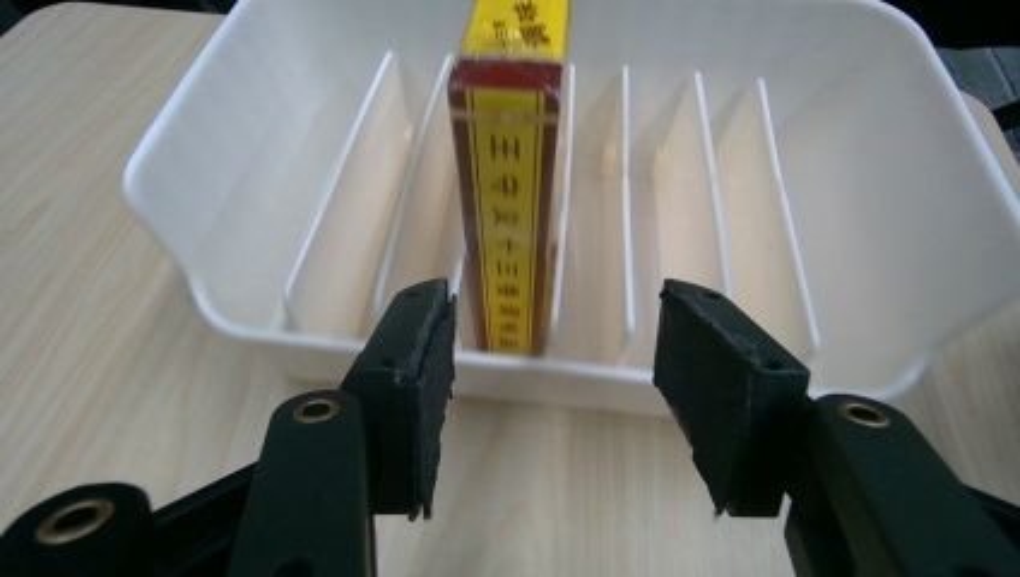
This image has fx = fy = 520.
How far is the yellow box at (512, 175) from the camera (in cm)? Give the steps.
Real span ≈ 2.4 cm
Edges: (459, 172), (551, 178)
Span in pixels = √((551 − 459)² + (178 − 172)²) = 92 px
Distance = focal length × real span / span in pixels = 520 × 2.4 / 92 = 13.6 cm
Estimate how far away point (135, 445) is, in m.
0.191
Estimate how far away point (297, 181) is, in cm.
22.4
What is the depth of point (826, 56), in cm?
20.0
